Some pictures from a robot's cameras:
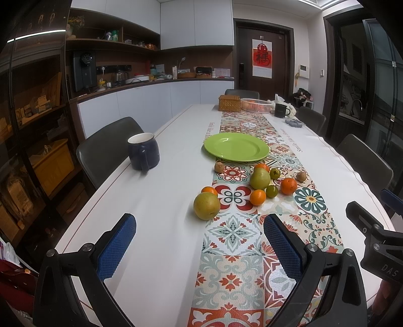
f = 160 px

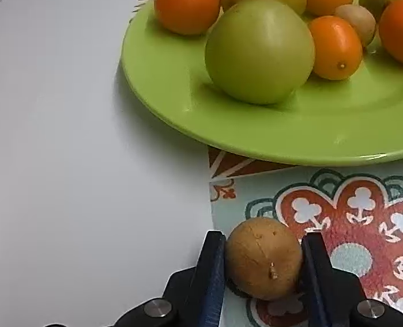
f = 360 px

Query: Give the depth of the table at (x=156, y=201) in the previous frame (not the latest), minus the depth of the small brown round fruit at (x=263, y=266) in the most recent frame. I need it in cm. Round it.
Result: 22 cm
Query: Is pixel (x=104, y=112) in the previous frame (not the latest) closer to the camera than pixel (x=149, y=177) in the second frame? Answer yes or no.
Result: no
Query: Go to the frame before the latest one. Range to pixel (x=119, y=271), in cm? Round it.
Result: 18 cm
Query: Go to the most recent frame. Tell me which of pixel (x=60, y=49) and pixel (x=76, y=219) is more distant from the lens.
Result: pixel (x=60, y=49)
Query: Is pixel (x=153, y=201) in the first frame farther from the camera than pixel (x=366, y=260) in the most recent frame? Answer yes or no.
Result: yes
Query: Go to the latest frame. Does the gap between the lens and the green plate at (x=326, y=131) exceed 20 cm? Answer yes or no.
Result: no
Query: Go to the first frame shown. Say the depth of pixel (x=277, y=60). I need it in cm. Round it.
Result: 180 cm
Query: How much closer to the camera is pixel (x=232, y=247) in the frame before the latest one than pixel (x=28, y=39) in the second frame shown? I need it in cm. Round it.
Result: 5 cm
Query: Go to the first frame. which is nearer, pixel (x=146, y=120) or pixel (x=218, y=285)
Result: pixel (x=218, y=285)
